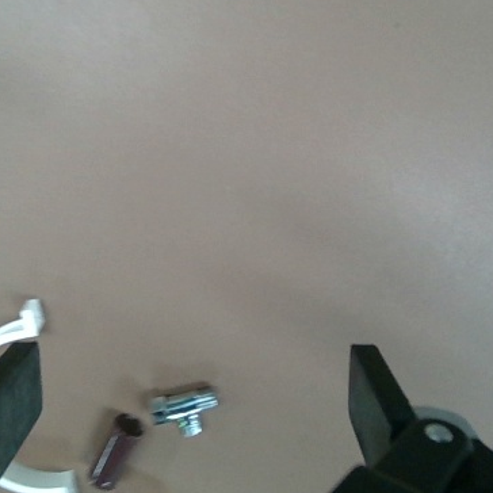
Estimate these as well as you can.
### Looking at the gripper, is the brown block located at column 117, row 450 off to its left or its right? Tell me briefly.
Left for the brown block located at column 117, row 450.

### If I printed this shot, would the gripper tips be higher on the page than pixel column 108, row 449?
Yes.

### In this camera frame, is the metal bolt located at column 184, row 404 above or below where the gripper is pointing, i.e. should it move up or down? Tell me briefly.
Down, toward the metal bolt located at column 184, row 404.

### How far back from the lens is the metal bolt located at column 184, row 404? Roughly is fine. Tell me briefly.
Looks like 19 in.

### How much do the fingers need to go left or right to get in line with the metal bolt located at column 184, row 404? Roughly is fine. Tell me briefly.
1 in left or so.

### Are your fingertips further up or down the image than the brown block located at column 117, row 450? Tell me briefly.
In the image, the fingertips appear further up.

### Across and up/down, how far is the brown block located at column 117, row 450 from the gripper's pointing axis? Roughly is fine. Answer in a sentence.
Shift 4 in left and 8 in down.

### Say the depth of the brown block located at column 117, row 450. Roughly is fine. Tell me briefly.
Somewhere near 19 in.

